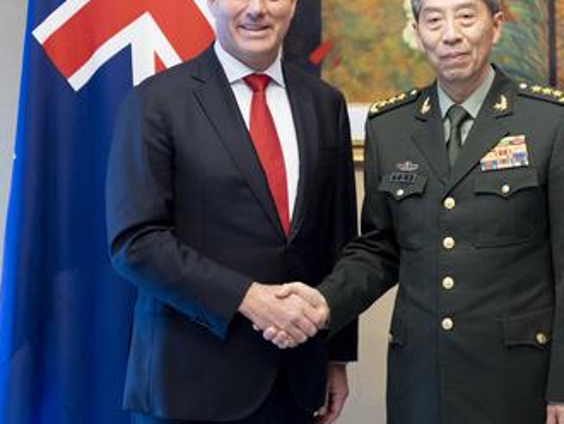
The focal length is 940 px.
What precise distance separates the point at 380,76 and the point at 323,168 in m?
0.95

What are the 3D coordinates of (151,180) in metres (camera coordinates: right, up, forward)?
(-0.23, 0.06, 1.67)

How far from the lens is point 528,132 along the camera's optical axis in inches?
66.2

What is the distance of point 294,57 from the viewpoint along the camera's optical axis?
2.65 meters

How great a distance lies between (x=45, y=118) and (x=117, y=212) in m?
0.61

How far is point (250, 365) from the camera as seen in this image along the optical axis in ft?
5.46

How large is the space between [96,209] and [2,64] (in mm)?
779

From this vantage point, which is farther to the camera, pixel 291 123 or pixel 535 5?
pixel 535 5

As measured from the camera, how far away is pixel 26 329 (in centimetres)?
219

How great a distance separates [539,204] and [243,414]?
2.12ft

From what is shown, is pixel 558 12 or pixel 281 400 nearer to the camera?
pixel 281 400

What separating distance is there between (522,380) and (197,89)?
0.79 metres

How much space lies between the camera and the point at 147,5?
7.28 ft

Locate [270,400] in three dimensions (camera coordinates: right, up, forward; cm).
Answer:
(-2, -34, 171)

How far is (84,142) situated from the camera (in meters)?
2.24

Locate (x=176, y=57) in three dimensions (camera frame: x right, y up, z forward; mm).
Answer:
(-244, 362, 2227)

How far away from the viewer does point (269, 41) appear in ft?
5.61

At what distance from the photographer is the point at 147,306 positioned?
5.70 feet

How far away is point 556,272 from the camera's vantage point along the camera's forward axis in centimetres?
165

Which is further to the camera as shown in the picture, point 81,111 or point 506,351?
point 81,111

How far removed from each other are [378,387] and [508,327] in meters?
1.11
